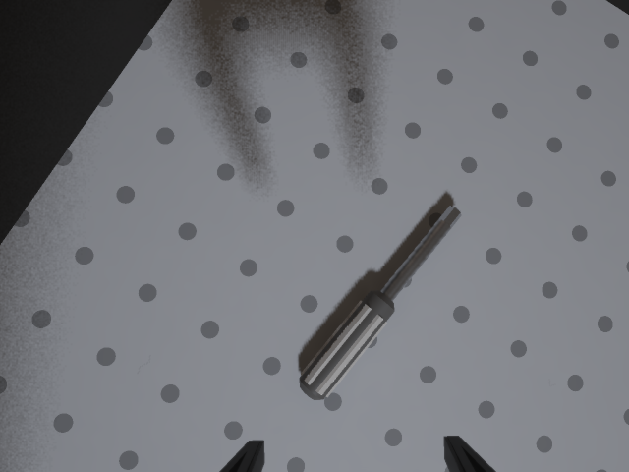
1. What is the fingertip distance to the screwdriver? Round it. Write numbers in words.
ten centimetres
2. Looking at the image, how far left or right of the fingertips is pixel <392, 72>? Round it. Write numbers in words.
two centimetres to the right
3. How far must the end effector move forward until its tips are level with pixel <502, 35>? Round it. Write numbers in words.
fourteen centimetres
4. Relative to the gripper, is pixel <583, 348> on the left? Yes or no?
no
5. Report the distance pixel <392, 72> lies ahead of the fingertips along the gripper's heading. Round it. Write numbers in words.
thirteen centimetres
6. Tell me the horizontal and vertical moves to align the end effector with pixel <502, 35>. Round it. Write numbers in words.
nine centimetres to the right and seventeen centimetres up
